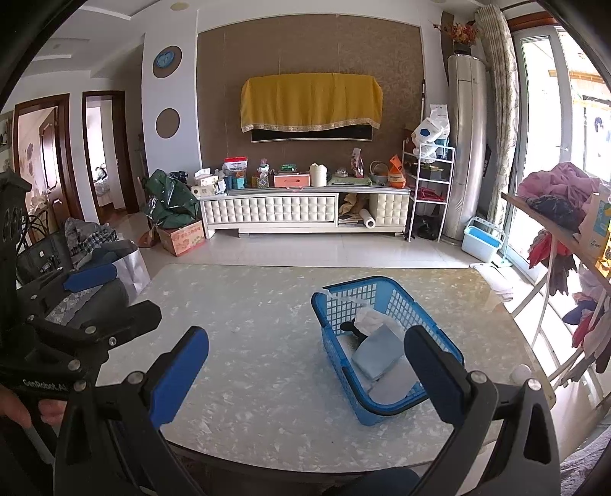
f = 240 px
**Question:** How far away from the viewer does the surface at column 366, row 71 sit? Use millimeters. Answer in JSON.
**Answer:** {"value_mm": 1415}

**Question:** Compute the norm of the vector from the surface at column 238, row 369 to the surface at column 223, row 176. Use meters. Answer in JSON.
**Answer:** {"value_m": 1.616}

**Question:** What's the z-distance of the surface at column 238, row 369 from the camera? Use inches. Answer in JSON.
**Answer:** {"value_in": 16.3}

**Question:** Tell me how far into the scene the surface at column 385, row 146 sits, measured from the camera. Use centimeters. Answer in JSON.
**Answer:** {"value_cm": 174.1}

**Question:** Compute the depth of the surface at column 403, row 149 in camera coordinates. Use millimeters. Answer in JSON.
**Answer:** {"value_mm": 1718}

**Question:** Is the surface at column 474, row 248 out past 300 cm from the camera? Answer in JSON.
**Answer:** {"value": false}

